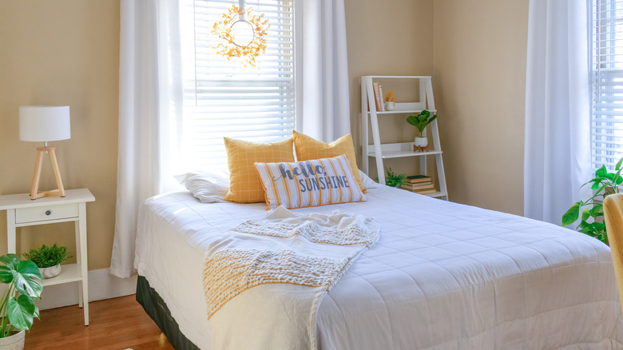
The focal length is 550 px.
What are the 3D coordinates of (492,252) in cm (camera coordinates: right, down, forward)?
(70, 30, 213)

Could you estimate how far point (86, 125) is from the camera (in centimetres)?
341

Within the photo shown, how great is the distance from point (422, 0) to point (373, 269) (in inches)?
127

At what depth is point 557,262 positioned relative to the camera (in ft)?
7.04

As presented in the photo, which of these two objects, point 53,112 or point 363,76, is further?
point 363,76

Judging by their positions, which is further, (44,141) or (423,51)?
(423,51)

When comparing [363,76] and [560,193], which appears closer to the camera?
[560,193]

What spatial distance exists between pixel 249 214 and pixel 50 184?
134 centimetres

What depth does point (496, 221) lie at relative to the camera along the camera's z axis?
2.64 metres

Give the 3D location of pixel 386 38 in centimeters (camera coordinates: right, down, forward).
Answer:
(60, -109, 443)

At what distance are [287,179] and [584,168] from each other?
1.84 m

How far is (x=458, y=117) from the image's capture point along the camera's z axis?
4484mm

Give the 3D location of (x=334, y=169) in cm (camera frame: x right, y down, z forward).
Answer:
(13, -4, 327)

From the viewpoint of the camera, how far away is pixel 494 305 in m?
1.97

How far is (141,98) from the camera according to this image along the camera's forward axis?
136 inches

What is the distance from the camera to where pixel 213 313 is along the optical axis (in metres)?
1.99

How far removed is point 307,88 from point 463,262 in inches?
92.8

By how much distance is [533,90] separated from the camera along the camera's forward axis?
11.9ft

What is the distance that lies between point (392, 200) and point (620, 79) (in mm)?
1552

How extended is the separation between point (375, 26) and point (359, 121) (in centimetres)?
76

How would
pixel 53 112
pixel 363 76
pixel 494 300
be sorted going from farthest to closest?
pixel 363 76 > pixel 53 112 > pixel 494 300

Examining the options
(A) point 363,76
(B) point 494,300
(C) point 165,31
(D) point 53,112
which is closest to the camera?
(B) point 494,300

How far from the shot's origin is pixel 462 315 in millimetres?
1885
